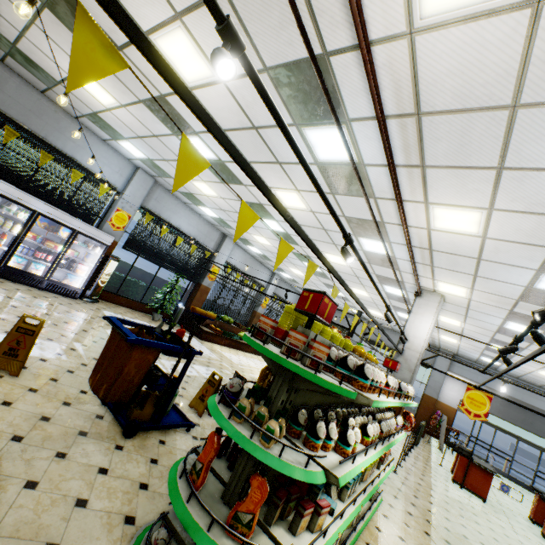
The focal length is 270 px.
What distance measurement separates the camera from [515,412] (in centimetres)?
1586

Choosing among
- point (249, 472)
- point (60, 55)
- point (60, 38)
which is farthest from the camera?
point (60, 55)

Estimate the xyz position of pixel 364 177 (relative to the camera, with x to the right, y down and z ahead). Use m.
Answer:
(1.58, -1.64, 4.71)

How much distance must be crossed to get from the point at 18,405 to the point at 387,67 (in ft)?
18.1

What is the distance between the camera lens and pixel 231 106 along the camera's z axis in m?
4.55

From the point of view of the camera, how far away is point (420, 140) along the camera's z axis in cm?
350

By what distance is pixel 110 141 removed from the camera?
8875 mm

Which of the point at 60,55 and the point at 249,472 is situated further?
the point at 60,55

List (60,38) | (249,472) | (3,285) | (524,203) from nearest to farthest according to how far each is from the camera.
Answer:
1. (249,472)
2. (524,203)
3. (60,38)
4. (3,285)

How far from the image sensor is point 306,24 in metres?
2.83

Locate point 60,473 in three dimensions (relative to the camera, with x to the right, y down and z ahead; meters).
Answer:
(-1.98, 1.87, 2.54)

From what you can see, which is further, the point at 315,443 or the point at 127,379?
the point at 127,379

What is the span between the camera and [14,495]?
2.17 metres

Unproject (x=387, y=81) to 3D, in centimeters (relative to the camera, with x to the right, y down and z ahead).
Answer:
(127, -210, 299)

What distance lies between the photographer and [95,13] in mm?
4004

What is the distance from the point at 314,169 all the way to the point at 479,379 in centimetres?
1635

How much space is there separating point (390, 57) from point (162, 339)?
4271mm

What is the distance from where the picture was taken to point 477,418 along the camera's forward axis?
6973 mm

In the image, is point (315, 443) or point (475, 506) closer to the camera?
point (315, 443)

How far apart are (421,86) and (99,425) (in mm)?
5454

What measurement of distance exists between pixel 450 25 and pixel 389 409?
5.99 meters

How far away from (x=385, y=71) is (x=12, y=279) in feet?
31.8

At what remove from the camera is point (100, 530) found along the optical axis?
7.27 ft
